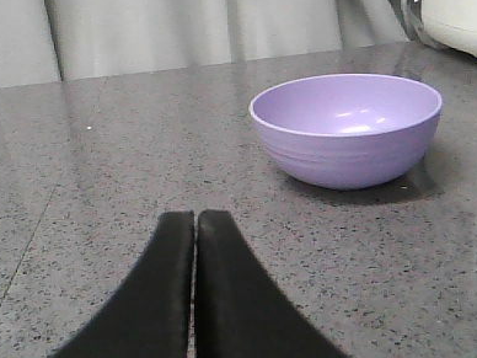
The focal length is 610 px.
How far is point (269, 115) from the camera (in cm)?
48.0
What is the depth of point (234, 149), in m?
0.516
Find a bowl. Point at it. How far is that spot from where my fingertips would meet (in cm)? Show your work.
Where the fingertips would meet: pixel (194, 253), depth ≈ 12.0 cm
Bowl: pixel (349, 144), depth ≈ 39.9 cm
Ahead = object depth − fingertip depth = 39.9 − 12.0 = 27.9 cm
Right of the fingertips ≈ 10.1 cm
Down from the fingertips ≈ -0.1 cm
Distance = √(ahead² + right² + down²) = √(27.9² + 10.1² + (-0.1)²) = 29.7 cm
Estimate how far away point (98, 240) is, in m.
0.397
